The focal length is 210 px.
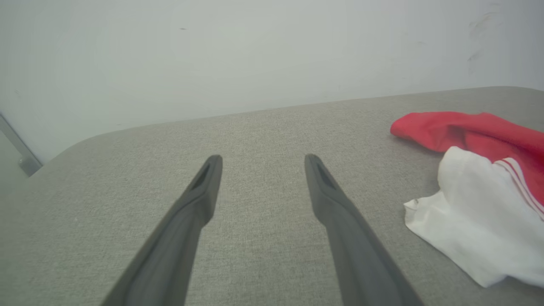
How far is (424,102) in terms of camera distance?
1.316ft

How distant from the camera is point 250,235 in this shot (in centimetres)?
20.1

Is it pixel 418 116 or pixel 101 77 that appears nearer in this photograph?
pixel 418 116

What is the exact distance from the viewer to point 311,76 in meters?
0.618

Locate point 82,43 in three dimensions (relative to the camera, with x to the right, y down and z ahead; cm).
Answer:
(-48.2, -26.5, 51.3)

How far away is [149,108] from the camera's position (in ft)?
2.056

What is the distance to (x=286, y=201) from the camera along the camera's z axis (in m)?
0.228

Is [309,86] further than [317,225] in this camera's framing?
Yes

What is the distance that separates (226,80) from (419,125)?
1.615ft

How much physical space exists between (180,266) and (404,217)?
211 millimetres

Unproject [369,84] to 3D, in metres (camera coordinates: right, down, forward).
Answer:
(0.314, -0.195, 0.650)

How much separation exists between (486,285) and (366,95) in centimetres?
60.5

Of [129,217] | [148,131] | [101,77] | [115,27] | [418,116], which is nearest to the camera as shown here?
[129,217]

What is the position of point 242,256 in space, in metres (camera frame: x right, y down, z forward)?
(-0.025, 0.099, 0.185)

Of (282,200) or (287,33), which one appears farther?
(287,33)

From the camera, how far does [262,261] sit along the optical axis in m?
0.181

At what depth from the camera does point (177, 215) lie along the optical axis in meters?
0.071

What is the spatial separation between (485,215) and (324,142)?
0.188m

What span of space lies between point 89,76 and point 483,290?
0.842 metres

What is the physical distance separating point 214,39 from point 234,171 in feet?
1.384

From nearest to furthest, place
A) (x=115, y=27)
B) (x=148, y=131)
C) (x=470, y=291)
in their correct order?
(x=470, y=291) → (x=148, y=131) → (x=115, y=27)

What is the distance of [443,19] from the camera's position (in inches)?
22.06

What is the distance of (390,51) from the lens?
1.968 ft
